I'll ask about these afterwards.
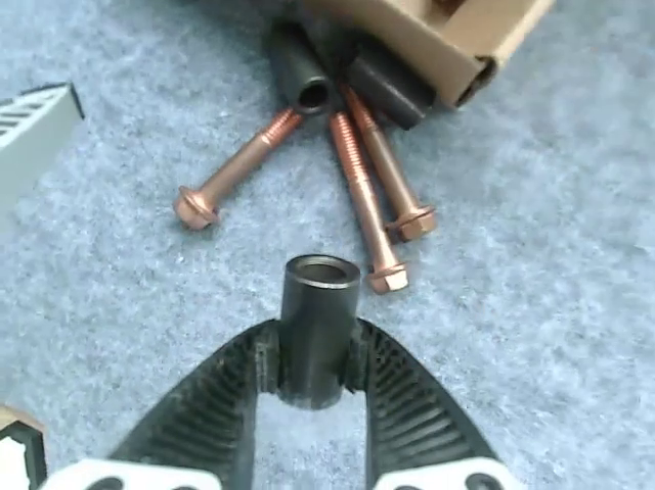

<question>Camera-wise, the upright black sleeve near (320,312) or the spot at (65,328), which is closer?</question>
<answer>upright black sleeve near (320,312)</answer>
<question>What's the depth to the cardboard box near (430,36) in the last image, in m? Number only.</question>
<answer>0.138</answer>
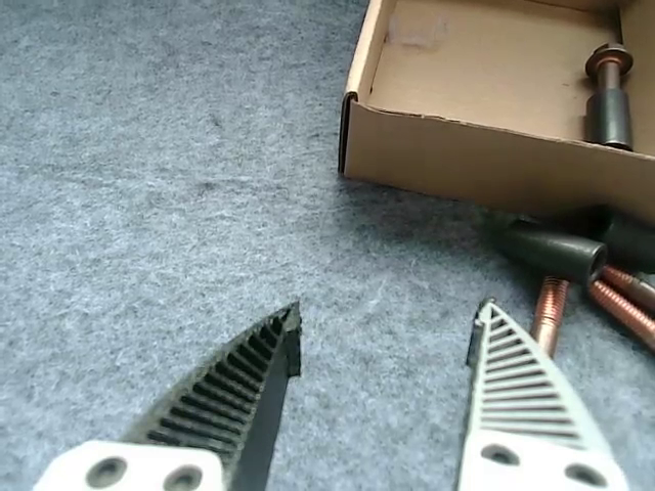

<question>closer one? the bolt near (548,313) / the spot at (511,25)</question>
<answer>bolt near (548,313)</answer>
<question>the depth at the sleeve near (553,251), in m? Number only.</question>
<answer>0.176</answer>
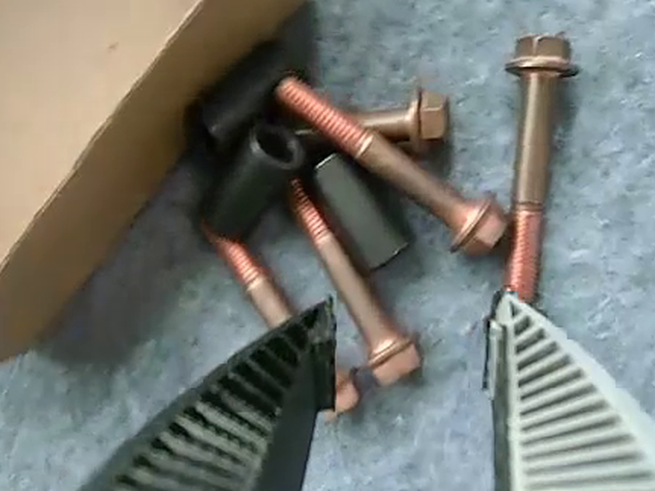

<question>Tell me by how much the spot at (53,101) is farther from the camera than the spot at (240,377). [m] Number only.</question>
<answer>0.121</answer>
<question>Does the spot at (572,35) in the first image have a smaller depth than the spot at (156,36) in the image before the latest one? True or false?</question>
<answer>true</answer>
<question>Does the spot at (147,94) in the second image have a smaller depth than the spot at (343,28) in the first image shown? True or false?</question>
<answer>false</answer>
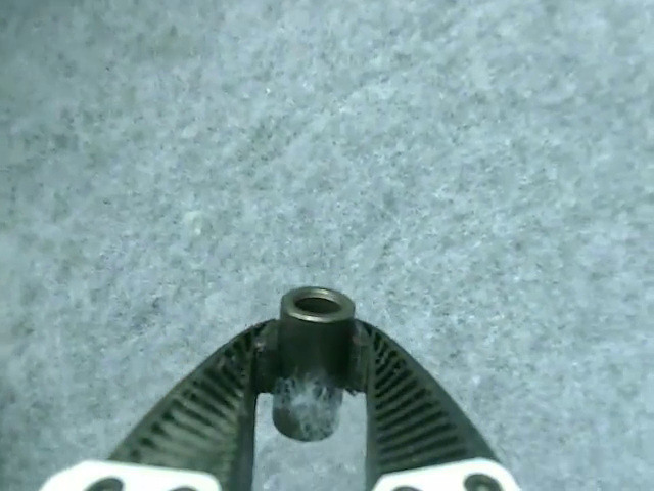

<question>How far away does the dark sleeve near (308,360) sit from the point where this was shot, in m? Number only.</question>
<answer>0.112</answer>
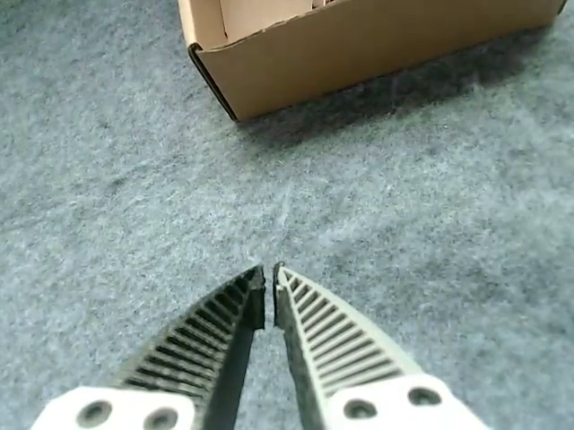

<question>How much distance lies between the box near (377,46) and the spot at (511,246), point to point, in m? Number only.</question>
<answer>0.094</answer>
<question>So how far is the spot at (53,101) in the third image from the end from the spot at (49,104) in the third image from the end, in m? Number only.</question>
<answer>0.002</answer>
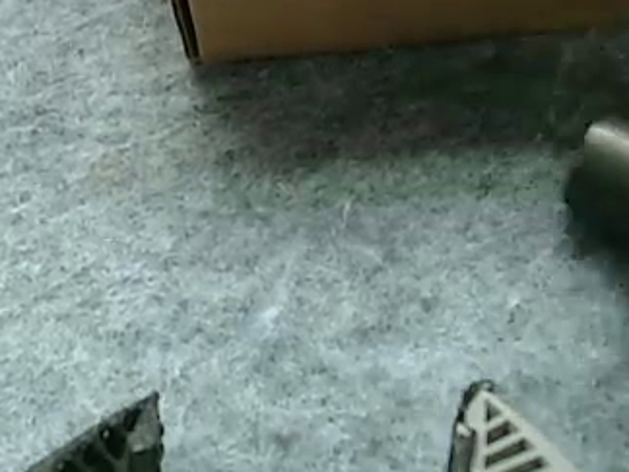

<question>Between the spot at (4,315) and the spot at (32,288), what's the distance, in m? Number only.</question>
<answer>0.007</answer>
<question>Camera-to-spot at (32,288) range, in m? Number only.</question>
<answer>0.166</answer>
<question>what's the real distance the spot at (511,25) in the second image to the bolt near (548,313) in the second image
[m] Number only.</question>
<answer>0.170</answer>
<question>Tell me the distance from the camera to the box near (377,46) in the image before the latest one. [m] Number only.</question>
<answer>0.166</answer>
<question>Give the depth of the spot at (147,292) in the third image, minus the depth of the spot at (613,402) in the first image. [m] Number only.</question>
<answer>0.034</answer>
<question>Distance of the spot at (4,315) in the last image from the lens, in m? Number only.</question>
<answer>0.164</answer>
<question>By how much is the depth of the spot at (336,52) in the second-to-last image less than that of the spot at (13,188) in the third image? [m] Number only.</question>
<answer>0.069</answer>
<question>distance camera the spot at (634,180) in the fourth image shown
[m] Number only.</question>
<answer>0.145</answer>
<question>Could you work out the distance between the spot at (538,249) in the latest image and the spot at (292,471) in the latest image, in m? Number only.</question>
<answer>0.061</answer>
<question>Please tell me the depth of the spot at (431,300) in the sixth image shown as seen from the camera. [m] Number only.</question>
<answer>0.164</answer>
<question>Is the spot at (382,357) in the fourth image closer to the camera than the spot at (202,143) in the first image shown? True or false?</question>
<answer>true</answer>
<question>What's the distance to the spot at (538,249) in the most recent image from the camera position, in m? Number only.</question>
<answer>0.168</answer>
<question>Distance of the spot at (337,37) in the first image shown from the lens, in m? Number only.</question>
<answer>0.186</answer>
